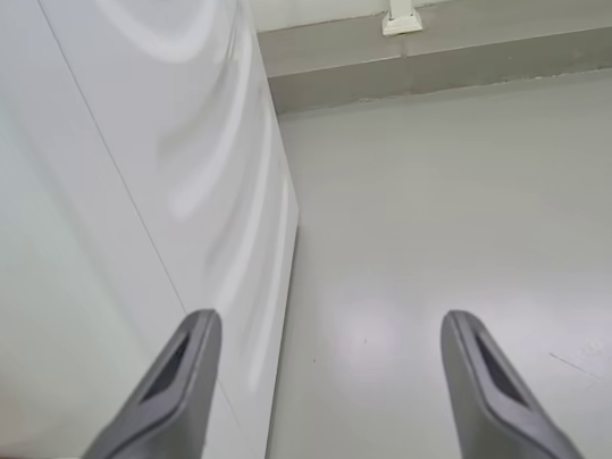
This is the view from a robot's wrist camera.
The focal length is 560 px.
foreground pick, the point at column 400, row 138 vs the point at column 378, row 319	The point at column 378, row 319.
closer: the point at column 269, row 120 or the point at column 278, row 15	The point at column 269, row 120.
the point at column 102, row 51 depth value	11 inches.
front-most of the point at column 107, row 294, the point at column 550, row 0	The point at column 107, row 294.
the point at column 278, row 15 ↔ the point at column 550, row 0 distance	20 inches.
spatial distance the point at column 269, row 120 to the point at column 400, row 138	12 inches.
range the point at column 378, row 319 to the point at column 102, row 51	16 inches.
